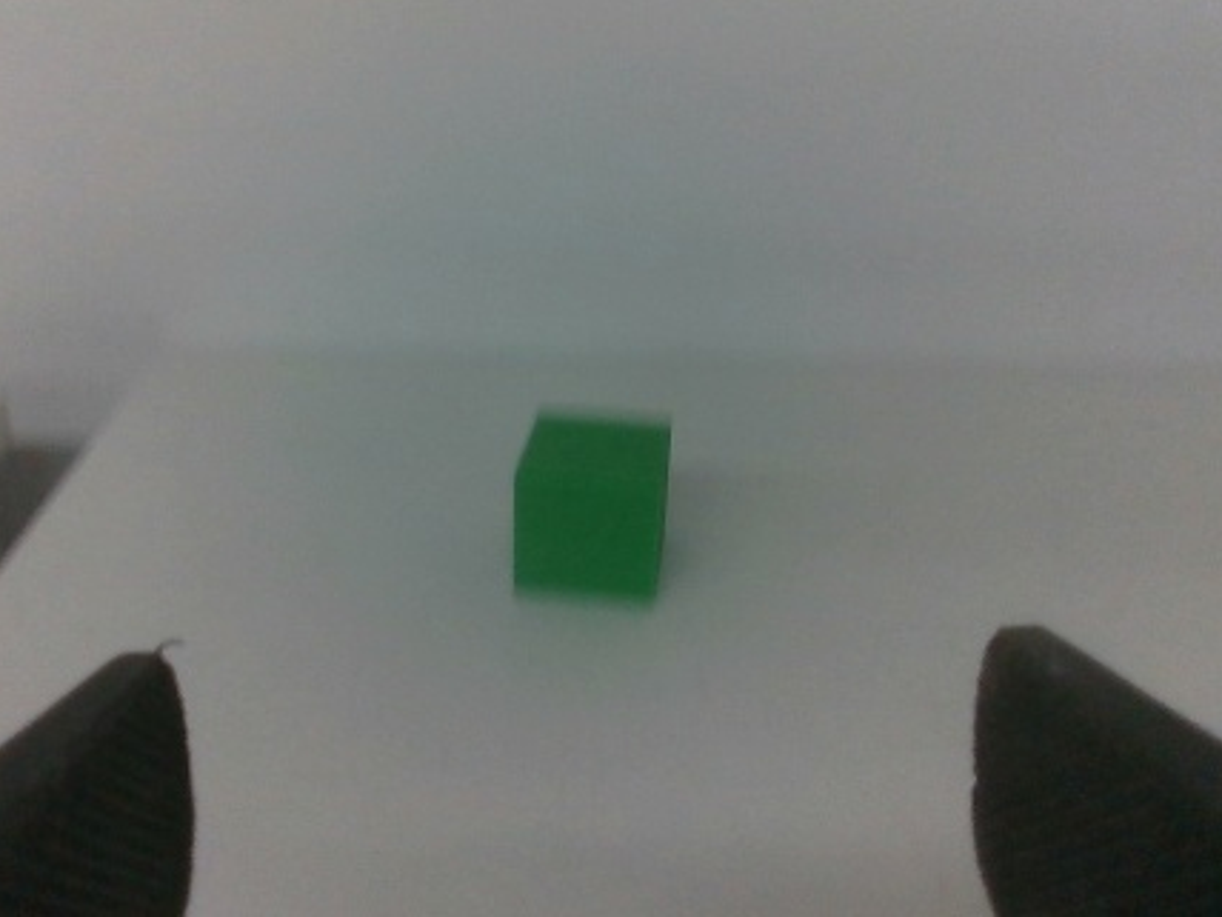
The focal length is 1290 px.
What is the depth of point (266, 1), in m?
0.580
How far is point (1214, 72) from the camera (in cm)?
59.0
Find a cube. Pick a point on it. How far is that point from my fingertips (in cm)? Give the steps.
Where the fingertips would meet: pixel (594, 720), depth: about 11.9 cm
Cube: pixel (592, 458), depth: about 45.1 cm
Ahead = object depth - fingertip depth = 45.1 - 11.9 = 33.2 cm
Right of the fingertips: about 1.0 cm
Down from the fingertips: about -1.1 cm
Straight-line distance = sqrt(ahead^2 + right^2 + down^2) = sqrt(33.2^2 + 1.0^2 + (-1.1)^2) = 33.2 cm
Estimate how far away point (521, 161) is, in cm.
61.2
